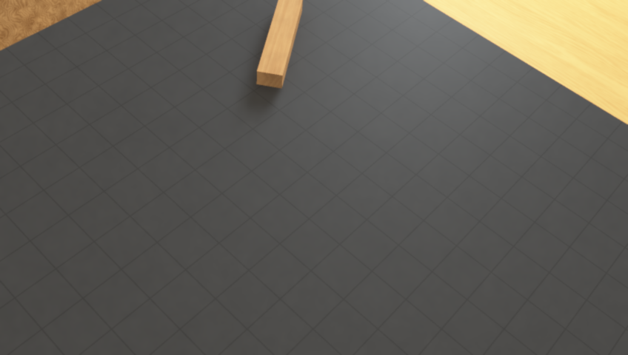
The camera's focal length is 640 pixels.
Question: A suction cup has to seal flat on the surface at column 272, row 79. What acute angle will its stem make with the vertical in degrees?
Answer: 90

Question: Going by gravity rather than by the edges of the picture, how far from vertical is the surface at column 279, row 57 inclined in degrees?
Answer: 90

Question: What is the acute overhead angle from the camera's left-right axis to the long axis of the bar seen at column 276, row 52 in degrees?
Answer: 81

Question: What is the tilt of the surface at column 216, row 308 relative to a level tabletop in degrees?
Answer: 0

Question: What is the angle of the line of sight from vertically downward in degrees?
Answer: 37

